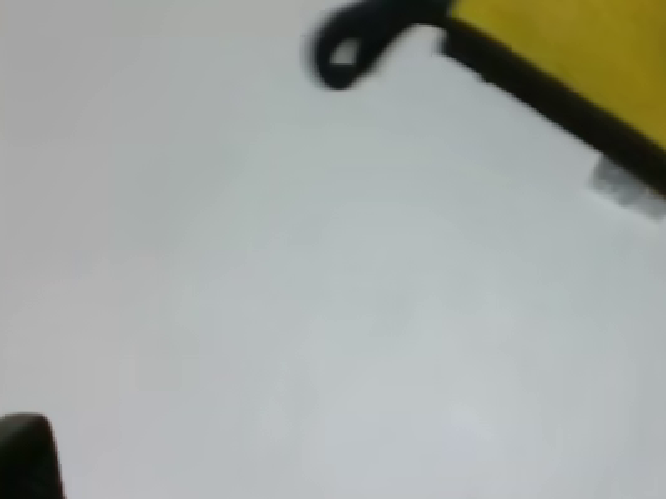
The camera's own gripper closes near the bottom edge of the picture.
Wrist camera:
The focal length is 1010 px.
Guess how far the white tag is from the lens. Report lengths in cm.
30.6 cm.
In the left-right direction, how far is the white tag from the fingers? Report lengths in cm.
Right 5.4 cm.
